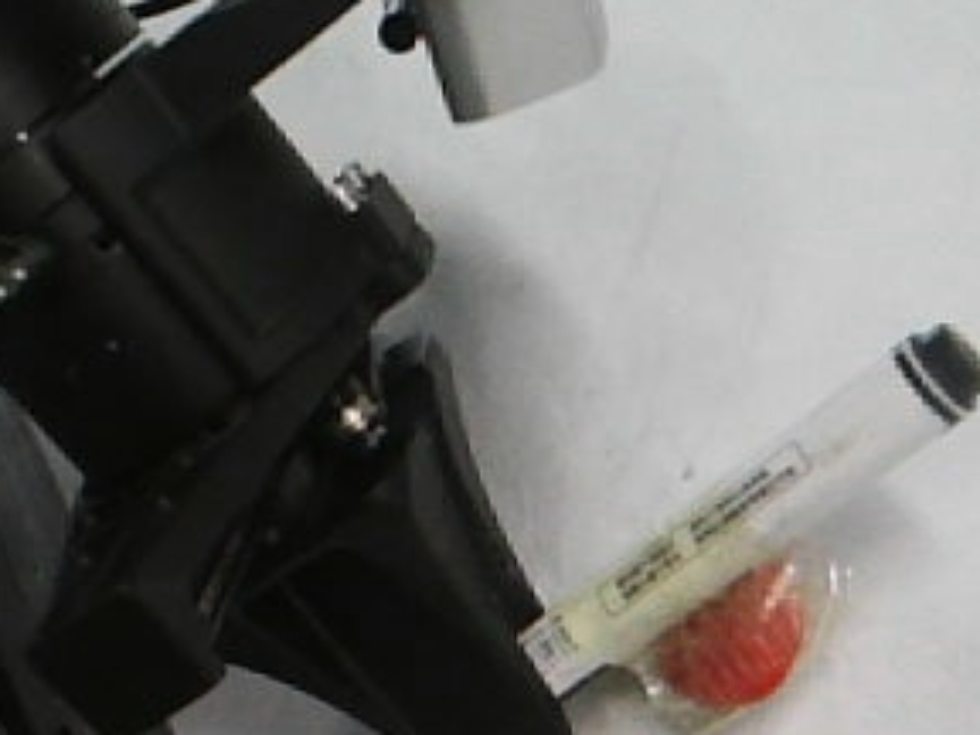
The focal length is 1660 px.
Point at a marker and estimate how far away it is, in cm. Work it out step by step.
Position in the image: (923, 389)
Edge pixels: (538, 666), (974, 351)
Size in the image = sqrt((974 - 538)**2 + (666 - 351)**2) = 538 px
Physical size ~ 9.2 cm
Depth = focal length * physical size / size in the image = 1660 * 9.2 / 538 = 28.4 cm
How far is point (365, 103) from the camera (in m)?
0.403
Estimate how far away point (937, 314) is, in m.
0.304
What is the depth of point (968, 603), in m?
0.281
